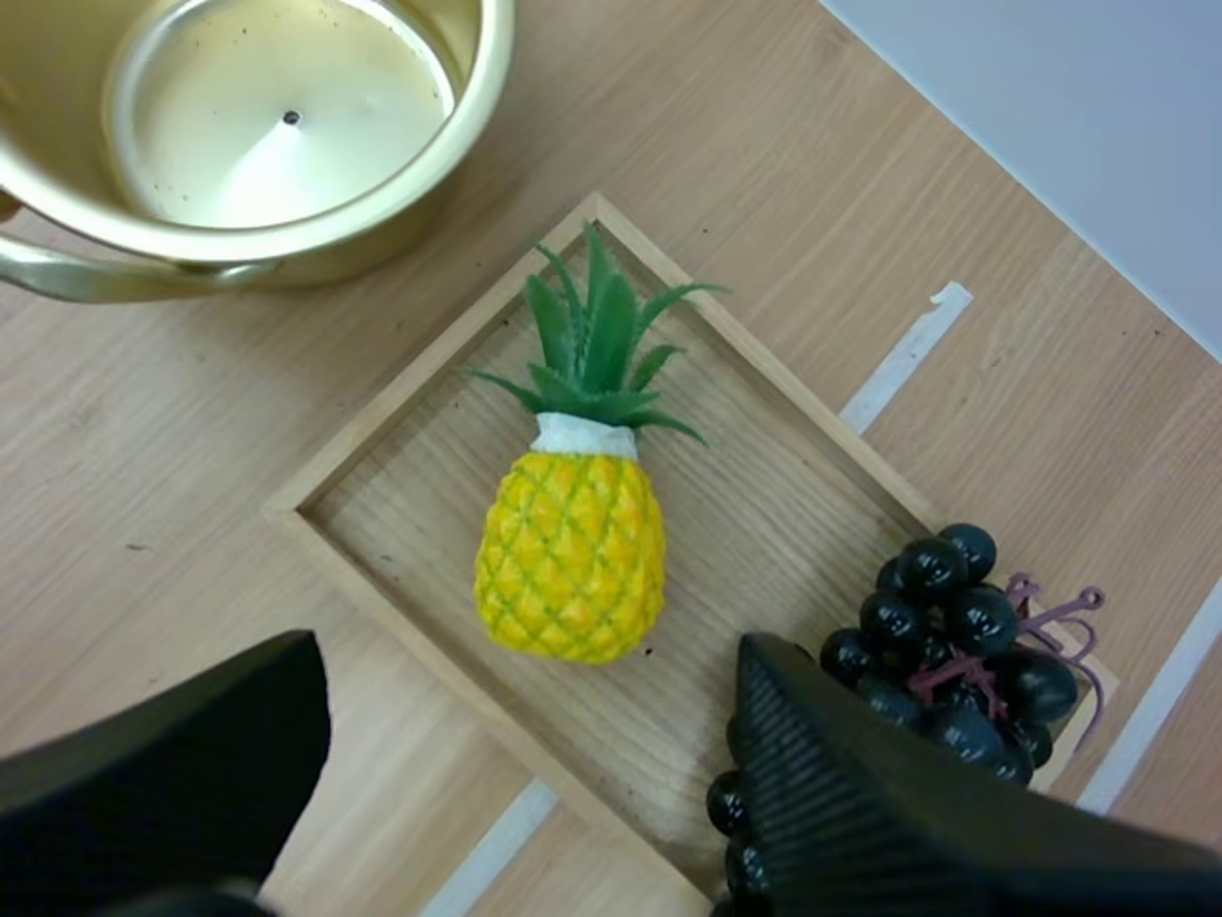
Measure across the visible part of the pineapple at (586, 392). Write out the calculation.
Real size: about 12.2 cm
Edge pixels: (563, 658), (600, 239)
Size in pixels = sqrt((600 - 563)^2 + (658 - 239)^2) = 421 px
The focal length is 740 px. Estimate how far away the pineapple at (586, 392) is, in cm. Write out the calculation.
Depth = focal length * real size / size in pixels = 740 * 12.2 / 421 = 21.4 cm
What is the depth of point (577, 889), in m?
0.251
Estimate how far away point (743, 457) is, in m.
0.273
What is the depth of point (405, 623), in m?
0.235
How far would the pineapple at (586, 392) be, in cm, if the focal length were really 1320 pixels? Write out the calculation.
Depth = focal length * real size / size in pixels = 1320 * 12.2 / 421 = 38.3 cm
